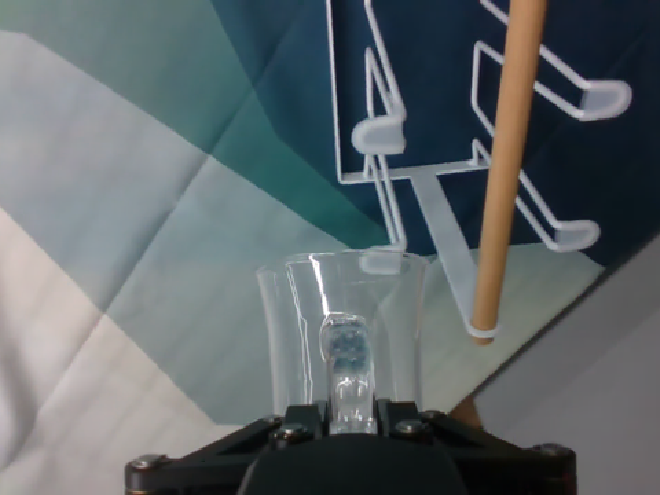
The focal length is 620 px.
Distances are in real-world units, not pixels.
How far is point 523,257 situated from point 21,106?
417mm

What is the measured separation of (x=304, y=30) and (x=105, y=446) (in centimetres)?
46.7

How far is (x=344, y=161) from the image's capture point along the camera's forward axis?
1.574 feet

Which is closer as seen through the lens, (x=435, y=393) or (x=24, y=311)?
(x=24, y=311)

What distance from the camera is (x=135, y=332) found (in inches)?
22.17

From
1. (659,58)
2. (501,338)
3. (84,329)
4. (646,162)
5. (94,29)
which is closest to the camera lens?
(94,29)

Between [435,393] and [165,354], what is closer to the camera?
[165,354]

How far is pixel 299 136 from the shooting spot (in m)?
0.464

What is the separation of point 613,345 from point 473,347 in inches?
6.20

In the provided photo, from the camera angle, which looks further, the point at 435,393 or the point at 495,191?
the point at 435,393

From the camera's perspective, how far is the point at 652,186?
0.521 metres

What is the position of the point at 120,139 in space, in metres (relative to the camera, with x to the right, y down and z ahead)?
(-0.149, -0.077, 0.453)

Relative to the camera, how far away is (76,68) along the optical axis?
1.379 ft

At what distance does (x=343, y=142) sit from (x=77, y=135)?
188 millimetres

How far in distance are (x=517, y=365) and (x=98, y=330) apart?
41.5 cm

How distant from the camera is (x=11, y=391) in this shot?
58.6cm

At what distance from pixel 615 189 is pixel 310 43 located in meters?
0.287

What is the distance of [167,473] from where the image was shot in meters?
0.118

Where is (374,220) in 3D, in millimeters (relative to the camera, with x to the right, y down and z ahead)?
(37, -22, 517)

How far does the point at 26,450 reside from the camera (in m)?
0.632

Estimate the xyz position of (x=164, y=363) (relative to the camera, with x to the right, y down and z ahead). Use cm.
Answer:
(-15.4, 10.8, 59.0)

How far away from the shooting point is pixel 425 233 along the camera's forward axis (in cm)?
52.7

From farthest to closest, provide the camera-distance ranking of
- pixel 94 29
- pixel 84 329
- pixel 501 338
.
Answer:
pixel 501 338 → pixel 84 329 → pixel 94 29
